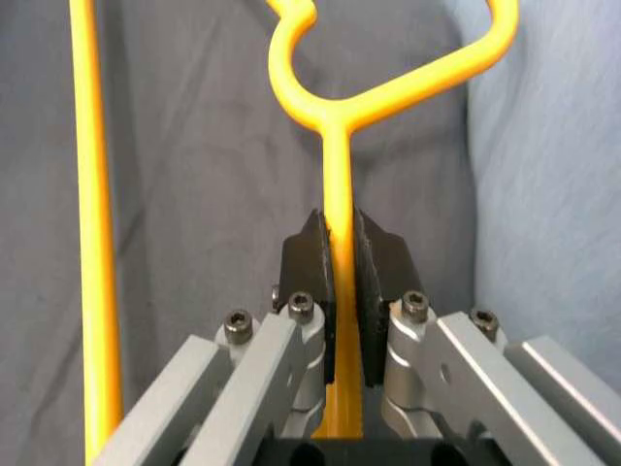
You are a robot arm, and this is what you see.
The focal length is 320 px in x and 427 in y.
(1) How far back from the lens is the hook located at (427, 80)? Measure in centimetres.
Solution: 14.1 centimetres
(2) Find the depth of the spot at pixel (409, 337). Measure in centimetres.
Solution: 8.4 centimetres
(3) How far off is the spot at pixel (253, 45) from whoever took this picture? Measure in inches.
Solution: 8.0 inches
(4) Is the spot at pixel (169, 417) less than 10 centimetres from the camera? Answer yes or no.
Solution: Yes
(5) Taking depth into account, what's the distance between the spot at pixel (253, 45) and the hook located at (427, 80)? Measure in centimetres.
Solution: 11.7 centimetres
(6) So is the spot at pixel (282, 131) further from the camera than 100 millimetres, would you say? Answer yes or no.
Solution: Yes
